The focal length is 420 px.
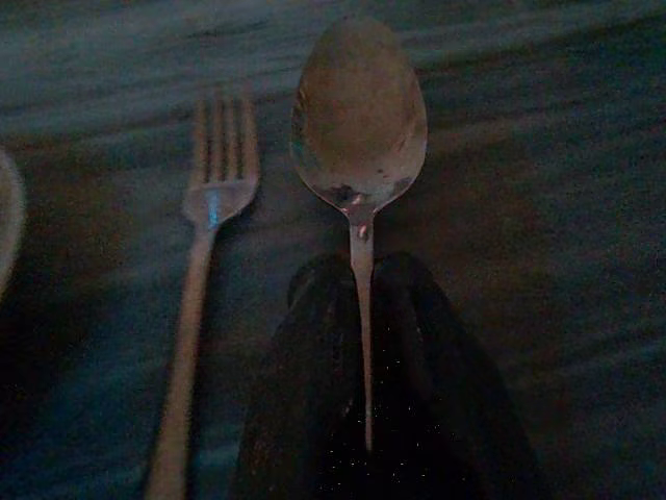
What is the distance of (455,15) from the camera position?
16.8 centimetres

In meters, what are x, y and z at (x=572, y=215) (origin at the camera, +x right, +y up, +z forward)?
(0.069, 0.008, 0.120)

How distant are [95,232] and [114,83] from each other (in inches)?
2.85

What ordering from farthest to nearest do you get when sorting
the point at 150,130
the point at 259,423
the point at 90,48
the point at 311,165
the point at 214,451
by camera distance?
the point at 90,48, the point at 150,130, the point at 311,165, the point at 214,451, the point at 259,423

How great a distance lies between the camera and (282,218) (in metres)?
0.125

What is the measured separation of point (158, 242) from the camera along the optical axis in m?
0.122

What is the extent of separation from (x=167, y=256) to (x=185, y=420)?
0.046 metres

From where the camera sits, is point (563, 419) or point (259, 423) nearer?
point (259, 423)

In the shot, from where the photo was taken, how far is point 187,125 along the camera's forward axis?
0.482 feet

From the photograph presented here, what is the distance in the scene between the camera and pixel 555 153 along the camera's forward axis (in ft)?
0.431

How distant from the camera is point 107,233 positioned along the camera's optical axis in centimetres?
12.5

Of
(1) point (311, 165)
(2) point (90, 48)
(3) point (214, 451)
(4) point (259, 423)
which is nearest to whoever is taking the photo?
(4) point (259, 423)

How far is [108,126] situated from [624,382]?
0.573 feet

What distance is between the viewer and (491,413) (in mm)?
60

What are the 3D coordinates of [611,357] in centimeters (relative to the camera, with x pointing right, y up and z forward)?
(6.7, -2.7, 9.9)

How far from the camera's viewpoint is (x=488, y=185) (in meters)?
0.127

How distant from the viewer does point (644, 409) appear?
0.303 ft

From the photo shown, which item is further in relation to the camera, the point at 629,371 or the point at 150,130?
the point at 150,130

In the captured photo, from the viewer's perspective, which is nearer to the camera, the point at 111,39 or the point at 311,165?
the point at 311,165

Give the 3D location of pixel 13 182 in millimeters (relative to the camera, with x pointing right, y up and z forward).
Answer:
(-87, 16, 113)

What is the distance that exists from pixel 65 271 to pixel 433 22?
0.159 m

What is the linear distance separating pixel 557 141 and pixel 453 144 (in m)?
0.033

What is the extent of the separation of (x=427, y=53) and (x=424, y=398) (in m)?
0.139
